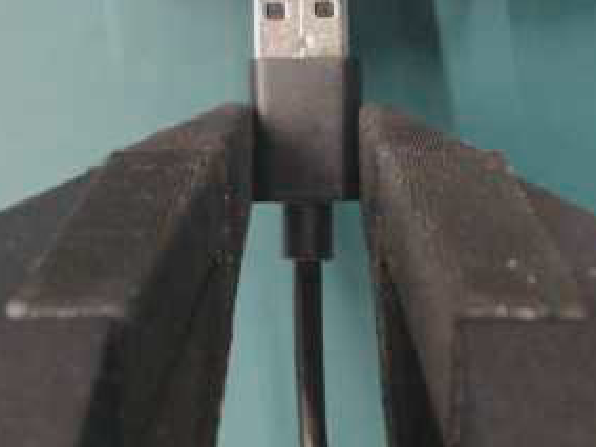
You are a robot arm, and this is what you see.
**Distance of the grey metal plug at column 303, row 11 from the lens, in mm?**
Roughly 167 millimetres from the viewpoint.

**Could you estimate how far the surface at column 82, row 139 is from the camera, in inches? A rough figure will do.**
Roughly 7 inches.

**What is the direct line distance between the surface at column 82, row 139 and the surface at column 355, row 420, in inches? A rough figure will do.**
I'd say 2 inches.

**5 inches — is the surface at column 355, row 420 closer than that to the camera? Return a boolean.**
False

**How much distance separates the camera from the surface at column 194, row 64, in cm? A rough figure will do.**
17 centimetres.

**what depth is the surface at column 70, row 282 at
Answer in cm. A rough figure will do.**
About 9 centimetres.

